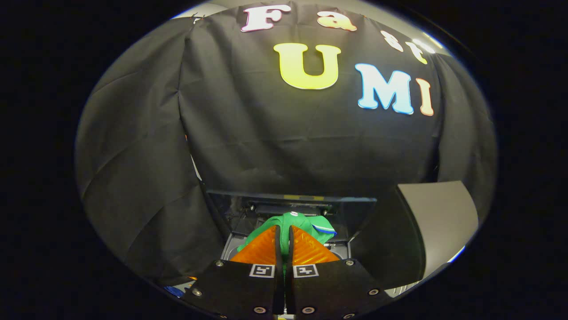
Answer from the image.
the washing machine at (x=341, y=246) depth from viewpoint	0.351 m
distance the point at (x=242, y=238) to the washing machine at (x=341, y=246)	0.307 m
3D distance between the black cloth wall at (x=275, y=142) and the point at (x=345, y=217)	0.510 m
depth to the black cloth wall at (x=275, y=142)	0.683 m
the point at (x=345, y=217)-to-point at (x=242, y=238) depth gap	0.108 m
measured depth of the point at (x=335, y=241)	0.361 m
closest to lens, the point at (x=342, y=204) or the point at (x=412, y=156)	the point at (x=342, y=204)
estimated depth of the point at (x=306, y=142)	0.691 m
